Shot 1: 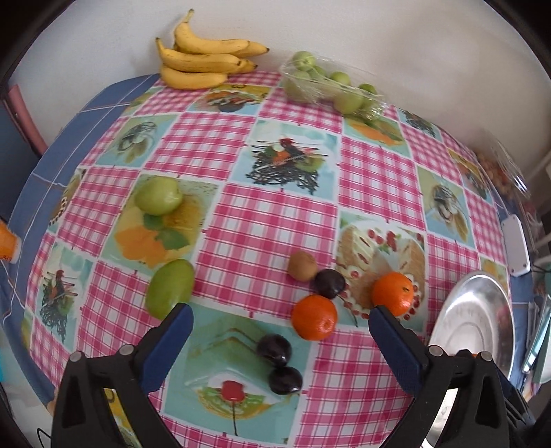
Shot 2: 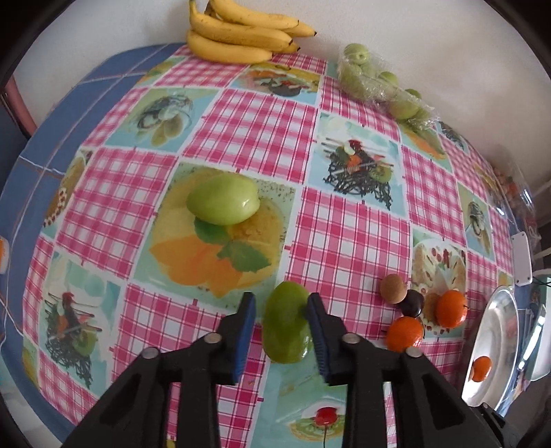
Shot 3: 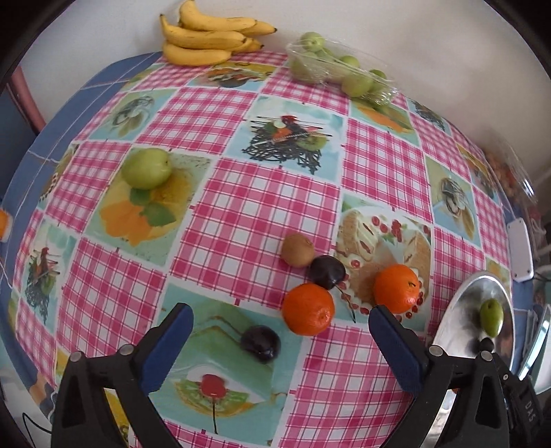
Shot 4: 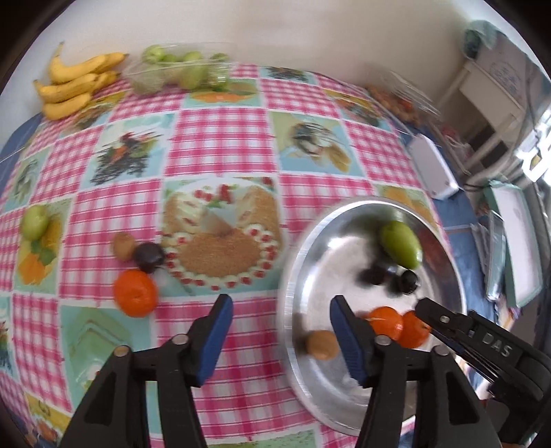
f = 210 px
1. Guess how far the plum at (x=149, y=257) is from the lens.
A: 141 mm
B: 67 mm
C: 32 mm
A: 141 mm
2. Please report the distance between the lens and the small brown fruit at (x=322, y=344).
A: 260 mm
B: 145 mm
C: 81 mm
B: 145 mm
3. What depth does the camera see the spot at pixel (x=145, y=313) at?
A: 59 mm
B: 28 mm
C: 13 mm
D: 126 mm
D: 126 mm
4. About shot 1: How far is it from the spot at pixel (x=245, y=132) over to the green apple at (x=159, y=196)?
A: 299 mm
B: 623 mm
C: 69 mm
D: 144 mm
D: 144 mm
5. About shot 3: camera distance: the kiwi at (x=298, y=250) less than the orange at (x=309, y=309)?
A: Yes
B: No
B: No
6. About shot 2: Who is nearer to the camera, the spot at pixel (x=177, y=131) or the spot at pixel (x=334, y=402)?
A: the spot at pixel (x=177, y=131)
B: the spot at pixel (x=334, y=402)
B: the spot at pixel (x=334, y=402)
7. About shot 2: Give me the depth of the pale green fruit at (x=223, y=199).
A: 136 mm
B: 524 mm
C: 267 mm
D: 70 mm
A: 136 mm
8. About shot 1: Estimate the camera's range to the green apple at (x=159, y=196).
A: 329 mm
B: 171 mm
B: 171 mm
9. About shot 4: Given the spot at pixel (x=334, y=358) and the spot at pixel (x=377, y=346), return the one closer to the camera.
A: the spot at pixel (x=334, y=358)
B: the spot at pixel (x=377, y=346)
B: the spot at pixel (x=377, y=346)
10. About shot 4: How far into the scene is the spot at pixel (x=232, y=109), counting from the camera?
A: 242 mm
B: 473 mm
A: 242 mm
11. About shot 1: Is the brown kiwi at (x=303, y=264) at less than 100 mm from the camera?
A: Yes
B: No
B: No
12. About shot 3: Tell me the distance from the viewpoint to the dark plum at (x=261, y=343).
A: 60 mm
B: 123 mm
B: 123 mm
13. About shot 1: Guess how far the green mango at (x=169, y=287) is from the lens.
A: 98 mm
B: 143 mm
B: 143 mm
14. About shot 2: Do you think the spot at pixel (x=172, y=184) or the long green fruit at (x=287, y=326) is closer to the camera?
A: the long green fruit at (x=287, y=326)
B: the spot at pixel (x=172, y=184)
A: the long green fruit at (x=287, y=326)
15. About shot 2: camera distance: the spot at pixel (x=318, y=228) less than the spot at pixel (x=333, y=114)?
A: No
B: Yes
B: Yes
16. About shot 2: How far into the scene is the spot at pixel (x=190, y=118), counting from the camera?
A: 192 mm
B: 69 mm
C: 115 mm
A: 192 mm
